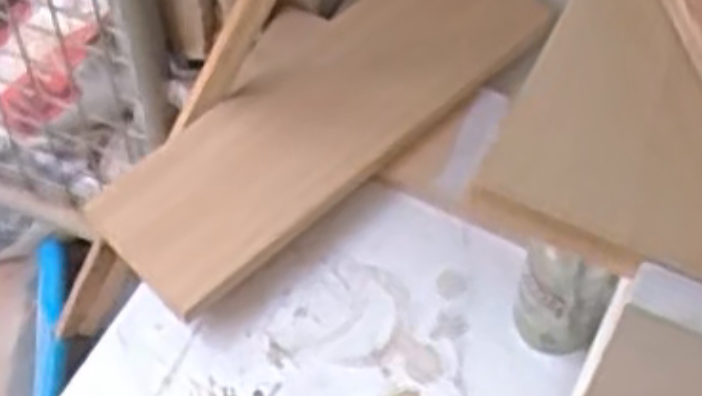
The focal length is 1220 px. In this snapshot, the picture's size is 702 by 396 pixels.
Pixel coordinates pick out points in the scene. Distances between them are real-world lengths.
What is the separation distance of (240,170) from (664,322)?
1.743 ft

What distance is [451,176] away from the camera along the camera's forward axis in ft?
3.079

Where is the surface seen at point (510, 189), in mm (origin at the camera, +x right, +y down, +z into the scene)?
(59, -3, 457)

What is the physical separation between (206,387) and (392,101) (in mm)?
259

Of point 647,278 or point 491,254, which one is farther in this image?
point 491,254

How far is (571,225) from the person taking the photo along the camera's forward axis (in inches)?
17.81

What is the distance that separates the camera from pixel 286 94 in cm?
96.4

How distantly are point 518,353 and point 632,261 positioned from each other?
1.459 ft

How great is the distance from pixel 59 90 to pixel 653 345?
0.967m

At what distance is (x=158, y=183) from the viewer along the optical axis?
0.922m

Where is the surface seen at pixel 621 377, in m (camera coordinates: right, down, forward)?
(0.102, 0.068, 0.471)

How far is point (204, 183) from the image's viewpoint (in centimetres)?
92.2

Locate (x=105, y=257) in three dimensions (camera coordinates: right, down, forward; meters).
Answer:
(-0.256, 0.062, 1.275)

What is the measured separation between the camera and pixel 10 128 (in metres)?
1.402

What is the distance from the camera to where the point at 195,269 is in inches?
34.81

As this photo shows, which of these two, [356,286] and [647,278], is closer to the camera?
[647,278]

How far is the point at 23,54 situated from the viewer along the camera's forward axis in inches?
49.44

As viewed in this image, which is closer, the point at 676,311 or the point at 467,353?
the point at 676,311

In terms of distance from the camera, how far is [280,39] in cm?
101.6

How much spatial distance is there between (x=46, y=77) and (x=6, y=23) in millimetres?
82

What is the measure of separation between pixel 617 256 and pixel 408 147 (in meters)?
0.503
